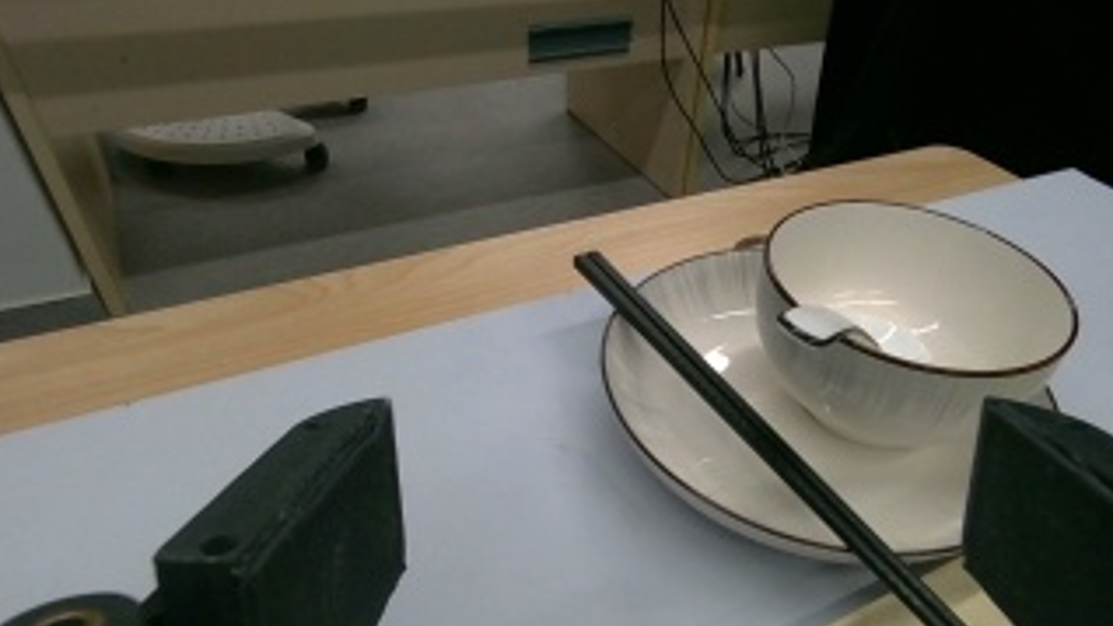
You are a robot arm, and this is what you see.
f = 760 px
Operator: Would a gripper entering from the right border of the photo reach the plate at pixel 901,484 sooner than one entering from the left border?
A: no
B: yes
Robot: B
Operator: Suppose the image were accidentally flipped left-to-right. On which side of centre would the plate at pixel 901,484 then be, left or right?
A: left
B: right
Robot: A
